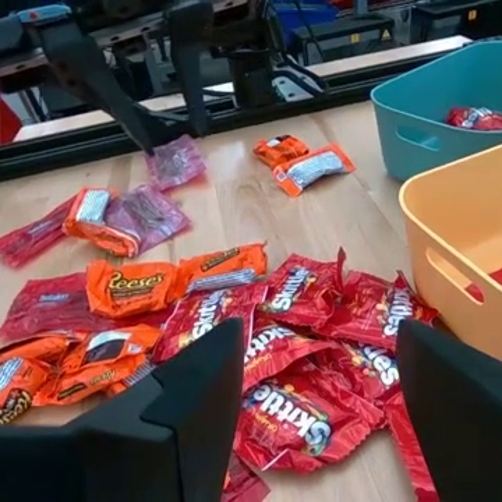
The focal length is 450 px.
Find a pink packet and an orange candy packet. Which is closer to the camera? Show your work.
Pink packet: at (176, 165), depth ≈ 52.5 cm
Orange candy packet: at (130, 287), depth ≈ 34.7 cm
Compare the depths: 34.7 < 52.5
Closer: orange candy packet
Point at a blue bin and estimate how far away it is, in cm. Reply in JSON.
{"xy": [480, 77], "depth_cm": 49.8}
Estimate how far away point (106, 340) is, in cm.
29.1
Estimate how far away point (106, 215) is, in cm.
45.6
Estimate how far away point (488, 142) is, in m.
0.338
